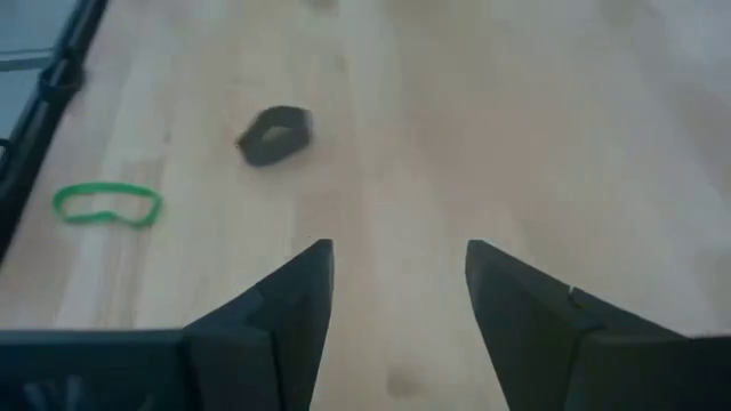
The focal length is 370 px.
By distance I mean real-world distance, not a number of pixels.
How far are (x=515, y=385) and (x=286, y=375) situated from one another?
49mm

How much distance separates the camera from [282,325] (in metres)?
0.07

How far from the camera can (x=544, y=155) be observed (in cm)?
26.6

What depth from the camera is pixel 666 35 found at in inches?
12.96

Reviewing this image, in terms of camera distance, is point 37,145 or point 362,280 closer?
point 362,280

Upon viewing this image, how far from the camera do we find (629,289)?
0.706ft

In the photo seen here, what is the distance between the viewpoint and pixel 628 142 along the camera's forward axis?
0.27 m

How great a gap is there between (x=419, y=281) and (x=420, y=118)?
0.428 ft

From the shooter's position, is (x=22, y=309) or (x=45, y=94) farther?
(x=45, y=94)

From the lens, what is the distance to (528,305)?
7.4 centimetres

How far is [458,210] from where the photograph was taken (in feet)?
0.80

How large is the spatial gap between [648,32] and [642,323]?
382 mm

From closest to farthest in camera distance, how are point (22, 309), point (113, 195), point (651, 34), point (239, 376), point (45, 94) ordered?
1. point (239, 376)
2. point (22, 309)
3. point (113, 195)
4. point (45, 94)
5. point (651, 34)

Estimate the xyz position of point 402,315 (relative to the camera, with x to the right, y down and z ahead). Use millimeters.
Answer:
(21, 64, 211)

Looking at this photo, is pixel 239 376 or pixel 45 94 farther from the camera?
pixel 45 94

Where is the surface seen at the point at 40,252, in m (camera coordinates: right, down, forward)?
(-0.210, 0.032, 0.238)

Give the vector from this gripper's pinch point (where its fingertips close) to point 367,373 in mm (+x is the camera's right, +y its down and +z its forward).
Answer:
(-10, 72, 87)

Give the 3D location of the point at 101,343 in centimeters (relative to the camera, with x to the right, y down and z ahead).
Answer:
(-2.5, 1.3, 3.5)

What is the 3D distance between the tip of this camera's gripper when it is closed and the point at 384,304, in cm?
11.3

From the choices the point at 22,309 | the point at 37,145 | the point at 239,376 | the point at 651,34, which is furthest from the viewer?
the point at 651,34

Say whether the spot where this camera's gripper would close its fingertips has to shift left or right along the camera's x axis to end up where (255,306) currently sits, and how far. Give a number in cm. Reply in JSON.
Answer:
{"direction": "left", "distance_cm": 3.1}

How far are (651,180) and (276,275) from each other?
10.90 inches

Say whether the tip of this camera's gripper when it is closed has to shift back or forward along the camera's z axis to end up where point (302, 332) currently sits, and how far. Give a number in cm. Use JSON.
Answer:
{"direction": "back", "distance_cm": 3.2}

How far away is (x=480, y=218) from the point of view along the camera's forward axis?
241mm

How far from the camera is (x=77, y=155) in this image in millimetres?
278

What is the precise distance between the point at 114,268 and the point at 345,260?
0.14m

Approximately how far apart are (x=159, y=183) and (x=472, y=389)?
0.24 meters
